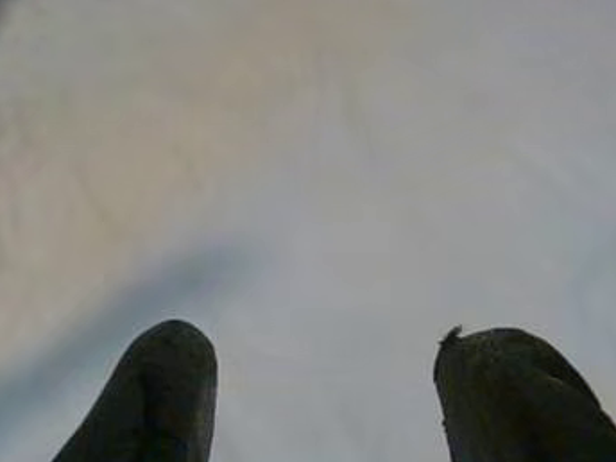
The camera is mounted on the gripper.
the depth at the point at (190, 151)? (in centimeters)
41.3
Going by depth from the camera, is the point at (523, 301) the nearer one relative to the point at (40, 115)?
Yes
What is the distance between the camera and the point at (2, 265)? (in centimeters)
35.0
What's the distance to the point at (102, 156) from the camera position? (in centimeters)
42.1
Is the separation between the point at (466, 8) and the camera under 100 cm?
Yes
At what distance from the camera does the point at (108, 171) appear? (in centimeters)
40.8
